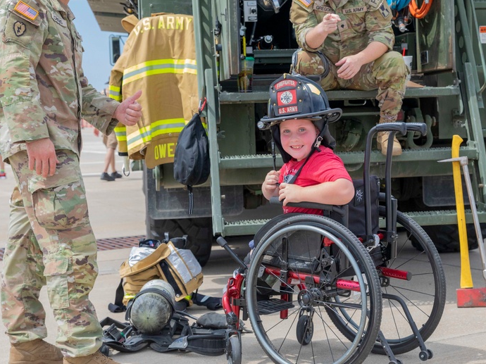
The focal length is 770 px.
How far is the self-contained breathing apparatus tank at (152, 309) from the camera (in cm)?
416.4
